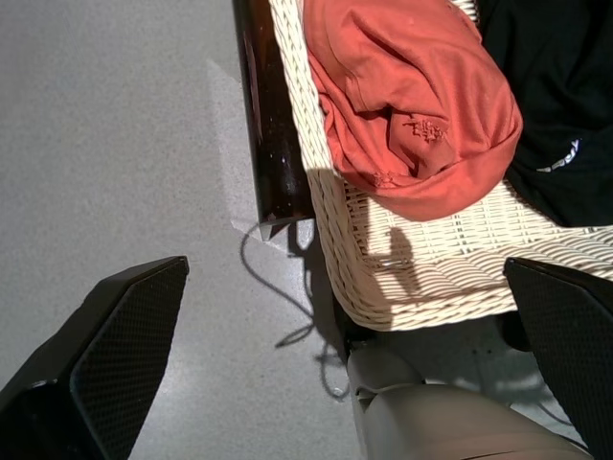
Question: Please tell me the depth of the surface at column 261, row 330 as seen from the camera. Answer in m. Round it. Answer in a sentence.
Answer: In this image, the depth of the surface at column 261, row 330 is roughly 0.59 metres.

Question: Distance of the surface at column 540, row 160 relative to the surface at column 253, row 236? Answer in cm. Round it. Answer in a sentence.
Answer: Measured point to point, the surface at column 253, row 236 and the surface at column 540, row 160 are 40 centimetres apart.

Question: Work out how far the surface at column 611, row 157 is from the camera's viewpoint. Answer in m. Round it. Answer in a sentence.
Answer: The estimated depth of the surface at column 611, row 157 from the camera is 0.27 metres.

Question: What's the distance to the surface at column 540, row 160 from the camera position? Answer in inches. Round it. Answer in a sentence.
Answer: In this image, the depth of the surface at column 540, row 160 is roughly 11 inches.

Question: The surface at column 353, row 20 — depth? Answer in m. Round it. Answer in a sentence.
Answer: Seen from the camera, the surface at column 353, row 20 lies at a depth of 0.25 metres.

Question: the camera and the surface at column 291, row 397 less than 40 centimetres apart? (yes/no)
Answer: no

